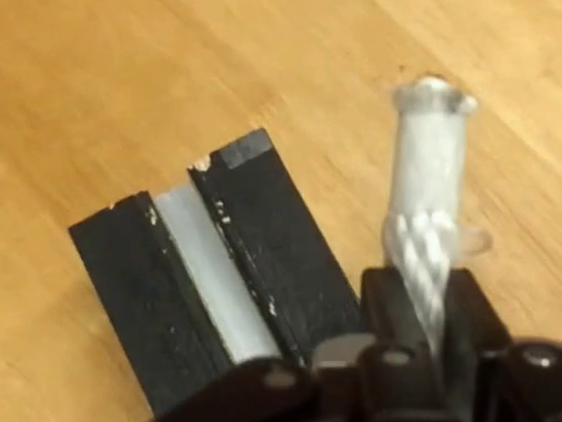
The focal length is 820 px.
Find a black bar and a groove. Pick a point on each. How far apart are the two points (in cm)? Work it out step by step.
Black bar: at (289, 250), depth ≈ 23.9 cm
Groove: at (219, 279), depth ≈ 24.1 cm
Offset across the image ≈ 2.2 cm
Depth offset = 24.1 - 23.9 = 0.2 cm
Distance = sqrt(offset across the image^2 + depth offset^2) = sqrt(2.2^2 + 0.2^2) = 2.2 cm
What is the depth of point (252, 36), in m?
0.323
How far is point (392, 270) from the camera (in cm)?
16.5
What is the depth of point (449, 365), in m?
0.151
